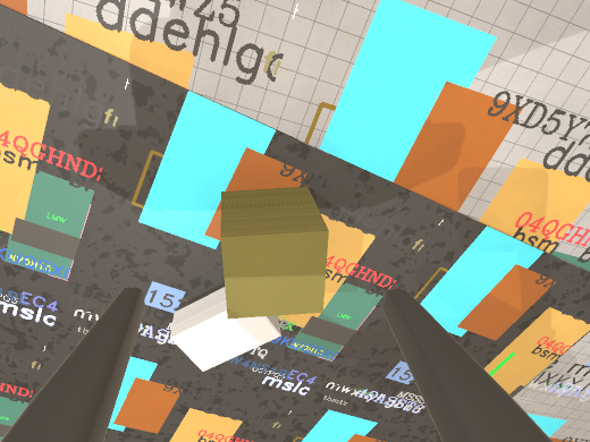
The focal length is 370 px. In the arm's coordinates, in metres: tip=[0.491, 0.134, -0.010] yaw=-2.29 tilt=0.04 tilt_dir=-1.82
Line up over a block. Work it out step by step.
Block: pixel (272, 252)
Going straight down, the gripper lands at: (261, 271)
Gap right in the picture: about 0.006 m
Gap up in the picture: about 0.010 m
Picture right, in the arm's axes = (cos(yaw), sin(yaw)) = (cos(-2.29), sin(-2.29)) = (-0.659, -0.752)
Picture up, in the arm's axes = (-sin(yaw), cos(yaw)) = (0.752, -0.659)
Move = gap right * picture right + gap up * picture up = 0.006 * (-0.659, -0.752) + 0.010 * (0.752, -0.659) = (0.004, -0.011) m
New position = tip + move = (0.491, 0.134) + (0.004, -0.011) = (0.495, 0.123) m
Length of the move = sqrt(0.004^2 + (-0.011)^2) = 0.012 m
Lined up to begin with (within 0.02 m)? 0.012 < 0.02, so yes
